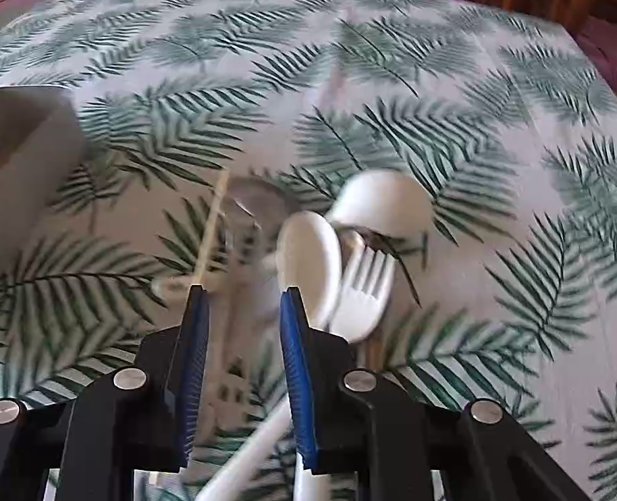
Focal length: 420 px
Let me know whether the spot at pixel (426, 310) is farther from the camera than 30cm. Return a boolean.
False
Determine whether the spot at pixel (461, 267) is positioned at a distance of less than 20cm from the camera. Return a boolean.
False
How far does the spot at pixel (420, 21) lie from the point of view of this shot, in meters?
0.462m
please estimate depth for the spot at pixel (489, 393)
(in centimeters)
18.9cm
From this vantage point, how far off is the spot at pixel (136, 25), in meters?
0.457m
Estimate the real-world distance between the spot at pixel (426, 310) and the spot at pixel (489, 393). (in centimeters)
5.8cm
